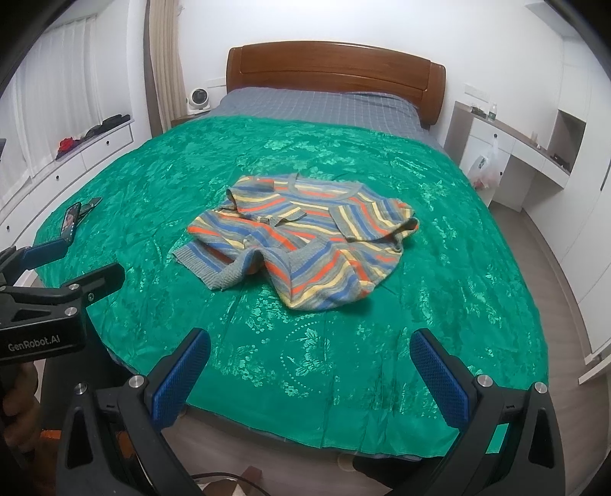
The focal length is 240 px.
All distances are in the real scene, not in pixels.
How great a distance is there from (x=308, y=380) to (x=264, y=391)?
0.06 meters

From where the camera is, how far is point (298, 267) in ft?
1.14

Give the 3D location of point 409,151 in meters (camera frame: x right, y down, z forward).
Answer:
(0.423, -0.465, 0.841)

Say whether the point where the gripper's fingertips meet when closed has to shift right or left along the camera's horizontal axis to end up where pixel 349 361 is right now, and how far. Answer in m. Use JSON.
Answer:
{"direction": "right", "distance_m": 0.050}

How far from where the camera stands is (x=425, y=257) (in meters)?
0.41

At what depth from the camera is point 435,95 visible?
1.31 metres

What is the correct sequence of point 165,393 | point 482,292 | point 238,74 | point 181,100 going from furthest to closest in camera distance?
point 181,100, point 238,74, point 482,292, point 165,393

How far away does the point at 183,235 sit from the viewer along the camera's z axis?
40.1cm

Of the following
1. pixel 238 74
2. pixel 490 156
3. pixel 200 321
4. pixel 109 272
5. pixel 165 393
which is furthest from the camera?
pixel 238 74

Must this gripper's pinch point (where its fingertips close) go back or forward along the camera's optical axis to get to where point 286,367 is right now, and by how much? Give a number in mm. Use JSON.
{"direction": "forward", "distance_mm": 137}

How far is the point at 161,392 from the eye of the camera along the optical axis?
2.49 inches

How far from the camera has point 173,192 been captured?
0.52m

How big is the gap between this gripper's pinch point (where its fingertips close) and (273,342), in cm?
17.3

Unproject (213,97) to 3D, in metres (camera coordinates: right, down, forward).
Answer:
(-0.960, -1.671, 1.798)

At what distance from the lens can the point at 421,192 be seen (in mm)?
575

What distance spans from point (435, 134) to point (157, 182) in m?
2.09

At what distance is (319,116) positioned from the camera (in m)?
1.19

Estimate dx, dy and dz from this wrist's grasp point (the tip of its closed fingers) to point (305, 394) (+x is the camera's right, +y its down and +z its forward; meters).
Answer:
(-0.005, 0.122, 0.121)

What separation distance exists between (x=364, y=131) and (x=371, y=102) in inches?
24.97

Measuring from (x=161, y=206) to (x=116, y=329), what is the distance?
12.19 inches

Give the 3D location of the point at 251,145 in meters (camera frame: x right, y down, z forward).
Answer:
(-0.208, -0.420, 0.756)

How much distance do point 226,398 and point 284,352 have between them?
98mm

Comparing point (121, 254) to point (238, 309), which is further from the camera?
point (121, 254)

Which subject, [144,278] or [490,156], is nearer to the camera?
[144,278]

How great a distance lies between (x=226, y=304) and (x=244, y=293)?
0.03 meters

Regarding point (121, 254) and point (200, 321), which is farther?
point (121, 254)

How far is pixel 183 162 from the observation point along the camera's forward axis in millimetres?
657
